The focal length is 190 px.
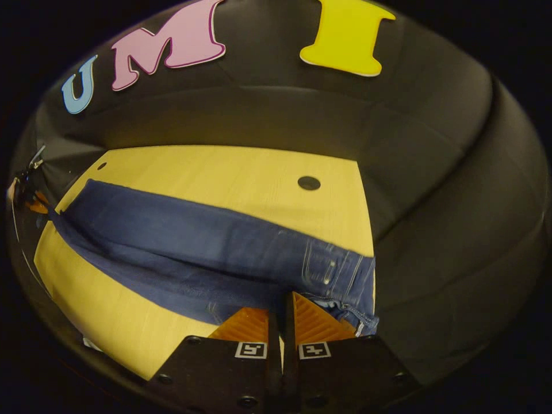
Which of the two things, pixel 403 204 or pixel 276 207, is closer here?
pixel 276 207

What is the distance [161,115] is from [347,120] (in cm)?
50.5

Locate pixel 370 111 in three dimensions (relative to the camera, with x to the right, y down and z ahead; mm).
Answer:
(216, -253, 335)

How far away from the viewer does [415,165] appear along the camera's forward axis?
1.283ft

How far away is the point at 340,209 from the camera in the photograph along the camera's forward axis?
37.9cm

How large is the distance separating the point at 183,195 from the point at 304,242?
319 millimetres

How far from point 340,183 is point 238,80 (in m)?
0.368

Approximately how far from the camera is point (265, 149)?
0.525m

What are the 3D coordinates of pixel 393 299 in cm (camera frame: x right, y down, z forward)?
(37.9, 33.8, 43.6)

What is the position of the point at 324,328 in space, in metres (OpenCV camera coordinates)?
(0.027, 0.077, 0.080)

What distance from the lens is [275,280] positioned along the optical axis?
0.258m

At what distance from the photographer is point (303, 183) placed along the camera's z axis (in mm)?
433

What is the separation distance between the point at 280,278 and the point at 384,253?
0.465 m

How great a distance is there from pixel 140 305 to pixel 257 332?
0.290 m

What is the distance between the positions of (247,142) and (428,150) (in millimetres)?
510

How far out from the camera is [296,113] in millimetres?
384

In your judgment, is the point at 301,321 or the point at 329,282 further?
the point at 329,282

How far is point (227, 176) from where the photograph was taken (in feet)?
1.498

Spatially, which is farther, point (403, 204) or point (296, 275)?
point (403, 204)

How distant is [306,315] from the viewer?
0.317ft

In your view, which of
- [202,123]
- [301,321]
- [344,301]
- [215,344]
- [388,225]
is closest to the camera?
[215,344]

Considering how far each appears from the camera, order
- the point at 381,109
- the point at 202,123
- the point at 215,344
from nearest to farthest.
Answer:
1. the point at 215,344
2. the point at 381,109
3. the point at 202,123

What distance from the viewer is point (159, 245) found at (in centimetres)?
28.9
